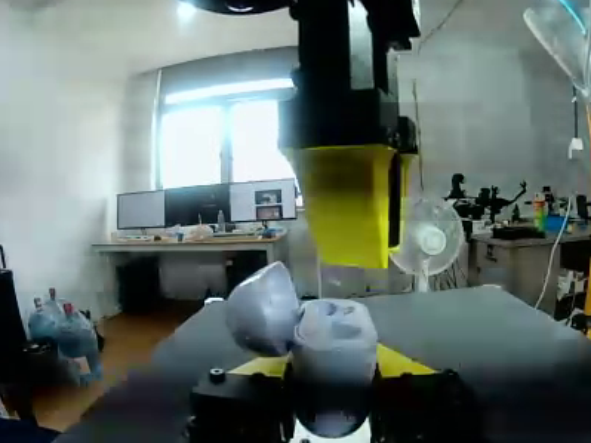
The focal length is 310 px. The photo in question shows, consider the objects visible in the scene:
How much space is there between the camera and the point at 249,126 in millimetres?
2984

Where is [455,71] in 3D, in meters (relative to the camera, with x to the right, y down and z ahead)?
(1.518, -1.486, 2.502)

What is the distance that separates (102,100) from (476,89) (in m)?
3.679

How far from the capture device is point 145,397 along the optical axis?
30.6cm

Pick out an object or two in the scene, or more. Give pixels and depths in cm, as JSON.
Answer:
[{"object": "case", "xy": [320, 342], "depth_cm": 8.7}]

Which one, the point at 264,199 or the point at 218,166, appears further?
the point at 218,166

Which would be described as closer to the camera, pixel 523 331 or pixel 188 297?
pixel 523 331

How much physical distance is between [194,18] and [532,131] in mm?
3357

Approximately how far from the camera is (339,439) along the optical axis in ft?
0.750

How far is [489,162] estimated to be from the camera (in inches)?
99.59

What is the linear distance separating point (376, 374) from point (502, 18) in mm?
3412

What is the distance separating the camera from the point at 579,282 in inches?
43.77

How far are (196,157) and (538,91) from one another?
3.670 m

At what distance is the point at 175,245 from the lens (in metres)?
2.198

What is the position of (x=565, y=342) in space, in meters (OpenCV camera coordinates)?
(0.386, 0.178, 0.300)

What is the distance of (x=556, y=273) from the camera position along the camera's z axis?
4.047 ft

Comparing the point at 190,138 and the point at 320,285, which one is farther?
the point at 190,138

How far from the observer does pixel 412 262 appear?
1151 mm
